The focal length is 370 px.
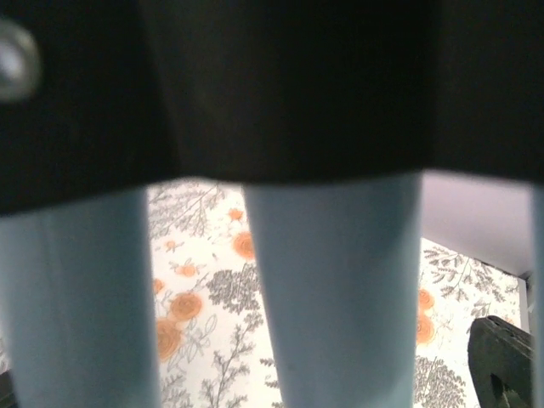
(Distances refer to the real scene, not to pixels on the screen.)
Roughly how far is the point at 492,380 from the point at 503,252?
20.08 inches

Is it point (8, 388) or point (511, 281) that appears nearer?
point (8, 388)

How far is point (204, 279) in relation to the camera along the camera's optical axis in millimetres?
379

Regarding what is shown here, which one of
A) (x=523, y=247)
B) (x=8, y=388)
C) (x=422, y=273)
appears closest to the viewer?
(x=8, y=388)

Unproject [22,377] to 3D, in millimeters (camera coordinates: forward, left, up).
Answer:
(63, 41, -29)

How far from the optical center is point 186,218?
0.444 m

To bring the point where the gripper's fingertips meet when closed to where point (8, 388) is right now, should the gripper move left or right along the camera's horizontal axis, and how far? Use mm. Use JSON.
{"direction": "left", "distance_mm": 50}

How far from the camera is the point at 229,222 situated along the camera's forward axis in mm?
449

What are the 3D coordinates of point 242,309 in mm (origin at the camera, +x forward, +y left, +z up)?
(358, 28, -102)

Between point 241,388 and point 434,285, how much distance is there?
0.821 ft

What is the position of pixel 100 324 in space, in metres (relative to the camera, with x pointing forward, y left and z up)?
(0.064, 0.029, -0.020)

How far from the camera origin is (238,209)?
0.468 meters

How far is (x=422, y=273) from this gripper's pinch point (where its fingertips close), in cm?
37.9

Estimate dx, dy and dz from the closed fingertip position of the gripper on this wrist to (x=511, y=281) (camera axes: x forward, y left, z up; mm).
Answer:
(346, -293, -64)

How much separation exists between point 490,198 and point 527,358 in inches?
18.94

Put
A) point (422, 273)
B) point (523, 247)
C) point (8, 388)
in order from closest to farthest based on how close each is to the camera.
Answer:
point (8, 388)
point (422, 273)
point (523, 247)

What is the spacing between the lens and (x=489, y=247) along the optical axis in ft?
1.668

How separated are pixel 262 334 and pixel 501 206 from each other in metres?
0.364

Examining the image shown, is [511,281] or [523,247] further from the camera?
[523,247]

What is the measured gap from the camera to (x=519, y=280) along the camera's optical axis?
46.2 centimetres

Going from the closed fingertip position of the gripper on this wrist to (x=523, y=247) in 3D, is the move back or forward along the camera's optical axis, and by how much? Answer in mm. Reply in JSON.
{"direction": "forward", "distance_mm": 393}

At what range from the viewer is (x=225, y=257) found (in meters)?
0.404

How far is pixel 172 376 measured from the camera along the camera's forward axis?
301 millimetres

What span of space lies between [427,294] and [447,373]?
9.1 centimetres

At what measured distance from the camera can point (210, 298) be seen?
36.2 cm

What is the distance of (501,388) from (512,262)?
51.7 centimetres
